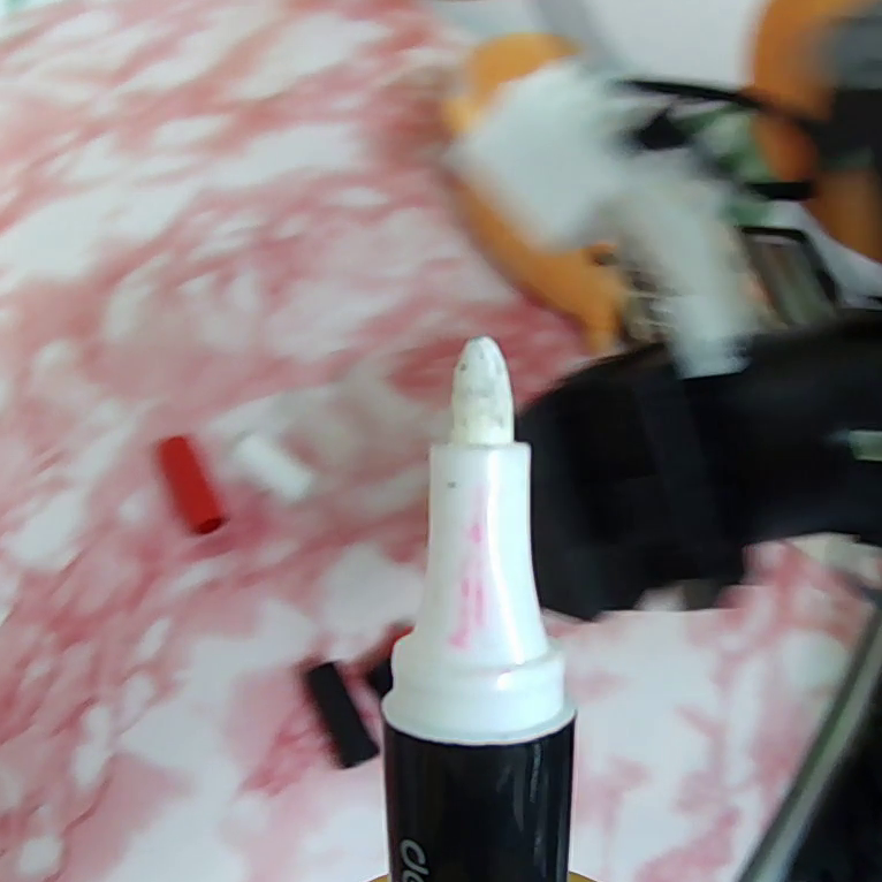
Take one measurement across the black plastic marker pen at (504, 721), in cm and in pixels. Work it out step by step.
Real span ≈ 1.4 cm
Endpoints: (386, 721), (572, 721)
Span in the image = 572 − 386 = 186 px
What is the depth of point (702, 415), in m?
0.181
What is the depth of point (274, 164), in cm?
39.8
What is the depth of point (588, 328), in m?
0.419
